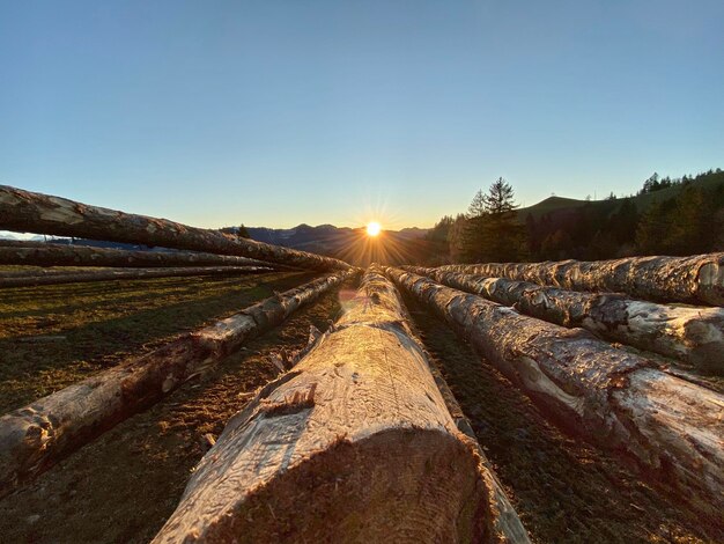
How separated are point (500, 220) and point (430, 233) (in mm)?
50534

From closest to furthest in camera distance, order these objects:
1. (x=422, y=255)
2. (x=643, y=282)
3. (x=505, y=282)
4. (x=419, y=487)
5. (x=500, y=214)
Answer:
1. (x=419, y=487)
2. (x=643, y=282)
3. (x=505, y=282)
4. (x=500, y=214)
5. (x=422, y=255)

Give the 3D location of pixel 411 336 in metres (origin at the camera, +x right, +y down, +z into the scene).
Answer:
(0.43, 0.57, 2.96)

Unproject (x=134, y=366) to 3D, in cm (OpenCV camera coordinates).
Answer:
(-166, 69, 244)

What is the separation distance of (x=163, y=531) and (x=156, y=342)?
3.43m

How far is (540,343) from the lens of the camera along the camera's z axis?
2.70m

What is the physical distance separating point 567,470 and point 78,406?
2.93 meters

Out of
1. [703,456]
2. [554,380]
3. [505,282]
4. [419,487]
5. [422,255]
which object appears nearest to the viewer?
[419,487]

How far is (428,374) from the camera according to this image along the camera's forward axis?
2164 millimetres

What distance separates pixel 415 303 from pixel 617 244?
121ft

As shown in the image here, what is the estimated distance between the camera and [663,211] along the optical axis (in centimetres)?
3114

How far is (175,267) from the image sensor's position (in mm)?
8984

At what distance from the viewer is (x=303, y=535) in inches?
36.9

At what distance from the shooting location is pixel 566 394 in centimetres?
231

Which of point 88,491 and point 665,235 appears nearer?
point 88,491

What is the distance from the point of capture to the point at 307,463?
95cm

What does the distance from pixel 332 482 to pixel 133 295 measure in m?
6.59

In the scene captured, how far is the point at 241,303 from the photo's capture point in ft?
20.6

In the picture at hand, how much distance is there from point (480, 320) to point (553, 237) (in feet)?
140

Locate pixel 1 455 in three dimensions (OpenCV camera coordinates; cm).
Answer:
(-164, 83, 152)

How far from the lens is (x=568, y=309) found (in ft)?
13.8

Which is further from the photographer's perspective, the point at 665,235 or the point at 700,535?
the point at 665,235

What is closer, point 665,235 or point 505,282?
point 505,282
